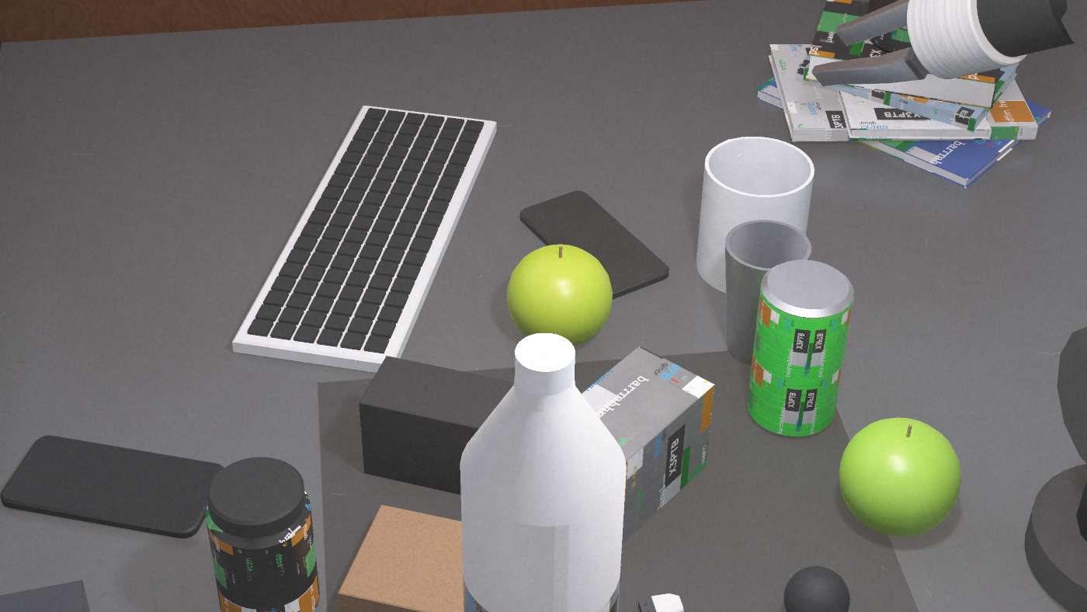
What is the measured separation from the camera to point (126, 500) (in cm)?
116.9

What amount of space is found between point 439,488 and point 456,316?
0.200 metres

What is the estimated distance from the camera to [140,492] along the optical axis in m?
1.175

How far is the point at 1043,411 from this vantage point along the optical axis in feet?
4.154

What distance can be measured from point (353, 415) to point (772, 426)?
0.314m

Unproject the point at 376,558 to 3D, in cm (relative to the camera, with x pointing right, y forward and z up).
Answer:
(-11.2, 110.8, -16.8)

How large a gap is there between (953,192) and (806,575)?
1.770 ft

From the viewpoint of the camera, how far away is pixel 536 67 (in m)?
1.657

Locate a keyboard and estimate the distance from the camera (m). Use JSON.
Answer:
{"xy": [369, 241], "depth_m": 1.397}

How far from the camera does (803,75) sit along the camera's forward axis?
157.5cm

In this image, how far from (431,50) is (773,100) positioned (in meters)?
0.350

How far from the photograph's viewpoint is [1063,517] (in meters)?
1.129

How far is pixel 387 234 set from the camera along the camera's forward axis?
4.609 ft

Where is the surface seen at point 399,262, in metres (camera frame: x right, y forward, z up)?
(-0.119, 1.377, 0.036)

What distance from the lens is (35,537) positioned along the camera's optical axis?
1152 millimetres

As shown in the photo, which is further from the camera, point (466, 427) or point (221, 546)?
point (466, 427)

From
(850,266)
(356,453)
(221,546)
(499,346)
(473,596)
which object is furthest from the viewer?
(850,266)

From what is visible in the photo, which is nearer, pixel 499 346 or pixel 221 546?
pixel 221 546

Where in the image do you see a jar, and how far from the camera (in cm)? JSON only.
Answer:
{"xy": [262, 538], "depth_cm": 102.9}
